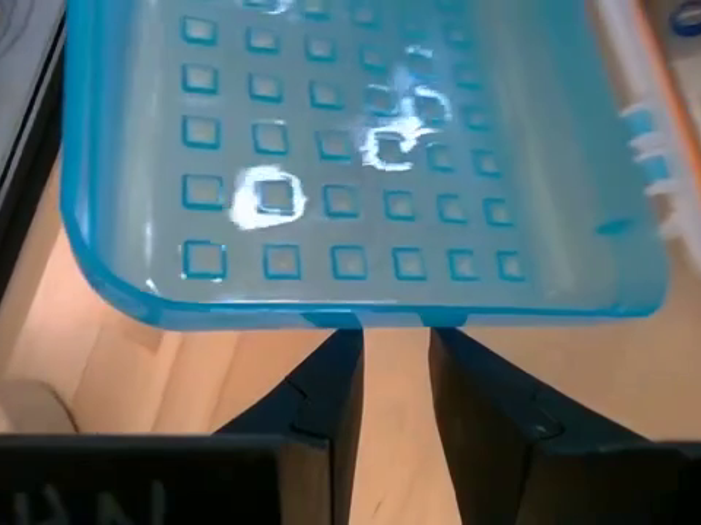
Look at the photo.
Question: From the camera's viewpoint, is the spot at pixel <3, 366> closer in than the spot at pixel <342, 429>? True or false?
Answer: False

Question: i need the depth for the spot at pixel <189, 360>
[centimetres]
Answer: 22.8

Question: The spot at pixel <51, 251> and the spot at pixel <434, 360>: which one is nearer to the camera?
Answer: spot at pixel <434, 360>

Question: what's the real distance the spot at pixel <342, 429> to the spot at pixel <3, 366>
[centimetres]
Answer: 31.0

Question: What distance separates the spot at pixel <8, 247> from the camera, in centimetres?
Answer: 30.2

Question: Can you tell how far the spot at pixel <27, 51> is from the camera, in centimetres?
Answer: 216.5

